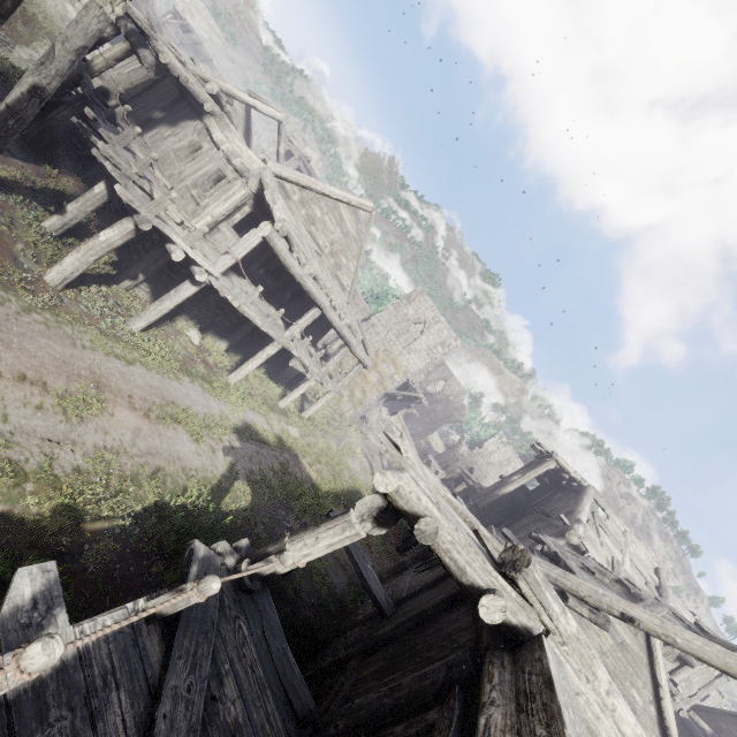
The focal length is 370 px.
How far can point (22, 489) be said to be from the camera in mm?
5316

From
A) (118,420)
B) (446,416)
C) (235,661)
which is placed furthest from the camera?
(446,416)

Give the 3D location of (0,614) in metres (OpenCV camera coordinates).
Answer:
(-2.77, 1.85, 2.78)

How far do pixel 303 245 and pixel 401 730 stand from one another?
12.7 metres

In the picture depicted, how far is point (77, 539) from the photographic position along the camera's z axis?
5730 mm

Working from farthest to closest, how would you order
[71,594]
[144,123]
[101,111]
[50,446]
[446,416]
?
[446,416] → [144,123] → [101,111] → [50,446] → [71,594]

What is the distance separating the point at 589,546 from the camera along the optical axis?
14914 mm

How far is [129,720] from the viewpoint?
304 cm

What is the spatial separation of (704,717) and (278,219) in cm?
3840

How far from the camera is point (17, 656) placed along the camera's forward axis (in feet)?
7.39

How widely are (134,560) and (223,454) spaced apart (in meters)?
4.45

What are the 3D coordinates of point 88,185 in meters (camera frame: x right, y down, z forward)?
(-10.51, -6.84, 13.81)

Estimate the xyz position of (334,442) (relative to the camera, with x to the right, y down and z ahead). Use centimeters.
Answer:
(-213, 465, 2306)

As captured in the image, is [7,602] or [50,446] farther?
[50,446]

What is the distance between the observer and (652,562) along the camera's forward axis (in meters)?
18.4

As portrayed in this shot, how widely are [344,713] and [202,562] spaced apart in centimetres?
251

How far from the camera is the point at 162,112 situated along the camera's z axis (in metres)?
14.9

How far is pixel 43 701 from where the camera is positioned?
2.66 meters

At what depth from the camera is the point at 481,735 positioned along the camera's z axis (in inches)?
116

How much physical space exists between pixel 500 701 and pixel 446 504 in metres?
2.78

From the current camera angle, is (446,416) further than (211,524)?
Yes

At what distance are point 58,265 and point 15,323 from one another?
238 centimetres

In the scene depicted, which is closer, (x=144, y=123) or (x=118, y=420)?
(x=118, y=420)
